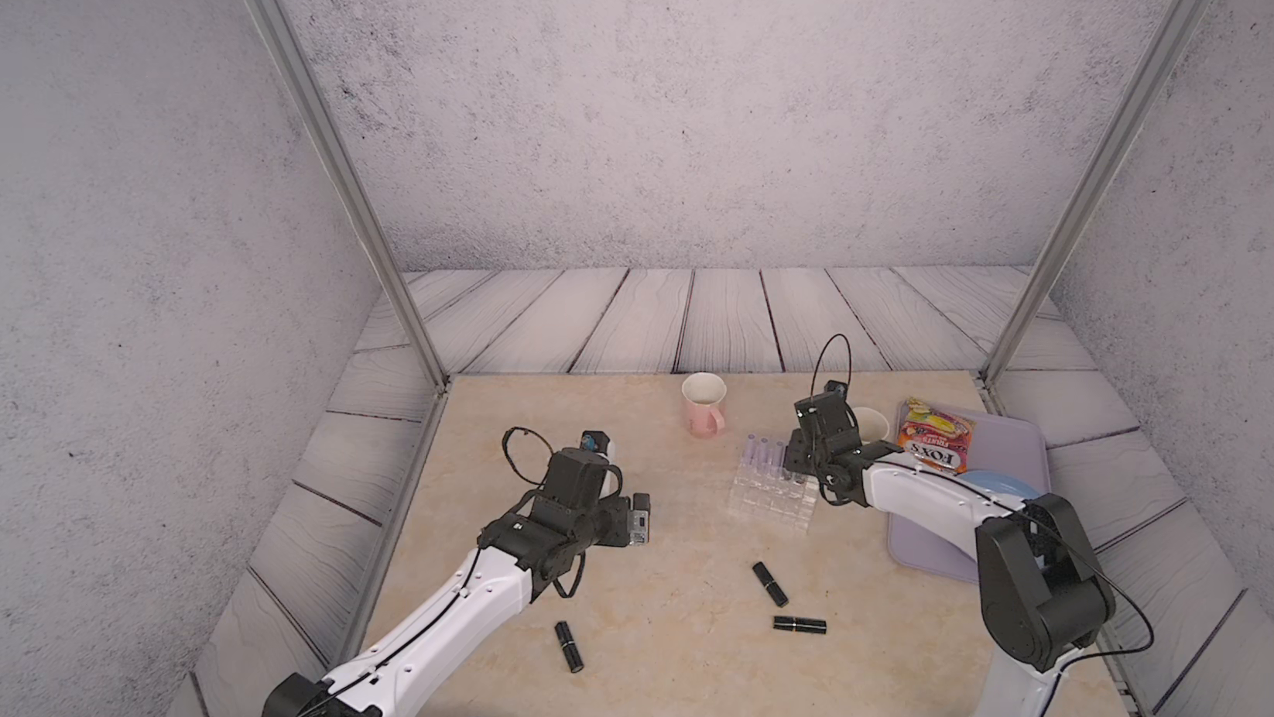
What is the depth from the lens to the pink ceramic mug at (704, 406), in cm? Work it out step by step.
Opposite edges: (704, 371), (704, 440)
Real span ~ 12.8 cm
Span in pixels = 440 - 371 = 69 px
Focal length ~ 580 px
Distance = focal length * real span / span in pixels = 580 * 12.8 / 69 = 107.6 cm
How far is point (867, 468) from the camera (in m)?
0.678
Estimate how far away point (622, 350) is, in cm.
122.2
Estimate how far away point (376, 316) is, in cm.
104.4
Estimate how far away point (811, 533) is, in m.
0.990
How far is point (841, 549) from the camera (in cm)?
97.3
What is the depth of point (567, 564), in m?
0.619
